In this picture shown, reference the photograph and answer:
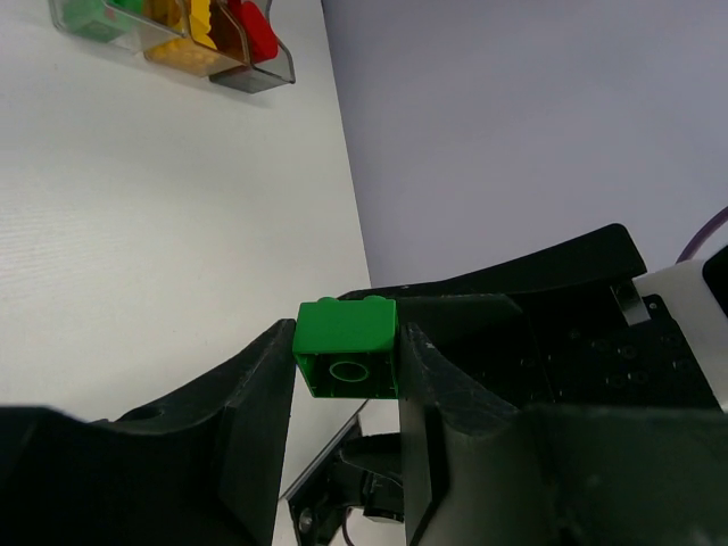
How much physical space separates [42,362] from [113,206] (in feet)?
0.445

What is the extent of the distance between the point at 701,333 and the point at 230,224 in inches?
17.28

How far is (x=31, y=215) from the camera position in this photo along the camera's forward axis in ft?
1.037

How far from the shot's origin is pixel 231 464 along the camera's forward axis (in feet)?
0.251

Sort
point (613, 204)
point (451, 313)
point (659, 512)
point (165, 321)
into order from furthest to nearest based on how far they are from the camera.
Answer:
1. point (613, 204)
2. point (165, 321)
3. point (451, 313)
4. point (659, 512)

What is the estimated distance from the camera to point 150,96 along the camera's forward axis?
415 millimetres

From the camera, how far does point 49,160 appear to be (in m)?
0.330

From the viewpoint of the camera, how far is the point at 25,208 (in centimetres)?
31.3

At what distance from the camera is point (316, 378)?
150 mm

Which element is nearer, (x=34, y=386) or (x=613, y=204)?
(x=34, y=386)

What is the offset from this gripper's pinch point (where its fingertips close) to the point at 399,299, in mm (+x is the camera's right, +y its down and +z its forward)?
(20, -10, 11)

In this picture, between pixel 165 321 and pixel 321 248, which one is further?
pixel 321 248

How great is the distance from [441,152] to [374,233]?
0.624ft

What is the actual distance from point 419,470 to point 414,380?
1.9 centimetres

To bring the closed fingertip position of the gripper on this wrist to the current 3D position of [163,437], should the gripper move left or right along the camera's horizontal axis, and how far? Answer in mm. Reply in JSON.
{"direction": "left", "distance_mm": 17}

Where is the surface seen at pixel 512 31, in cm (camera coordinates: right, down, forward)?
(23.1, -37.6, 66.5)

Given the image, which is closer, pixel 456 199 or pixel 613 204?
pixel 613 204

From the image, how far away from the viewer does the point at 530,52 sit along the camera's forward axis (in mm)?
662

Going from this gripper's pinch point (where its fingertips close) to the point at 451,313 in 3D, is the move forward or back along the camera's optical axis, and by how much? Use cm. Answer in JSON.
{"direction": "forward", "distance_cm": 2.0}

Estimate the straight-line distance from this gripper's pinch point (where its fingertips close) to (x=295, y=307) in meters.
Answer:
0.456

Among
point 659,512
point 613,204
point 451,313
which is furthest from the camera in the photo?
point 613,204

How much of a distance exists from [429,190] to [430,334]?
0.627 m

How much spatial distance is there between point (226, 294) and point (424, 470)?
0.436 m

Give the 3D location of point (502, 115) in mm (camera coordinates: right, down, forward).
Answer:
(226, -260, 699)

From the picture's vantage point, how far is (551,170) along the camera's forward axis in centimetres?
68.9

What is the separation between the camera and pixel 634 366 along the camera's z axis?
0.166 meters

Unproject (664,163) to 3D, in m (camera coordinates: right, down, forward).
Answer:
(0.434, -0.166, 0.625)
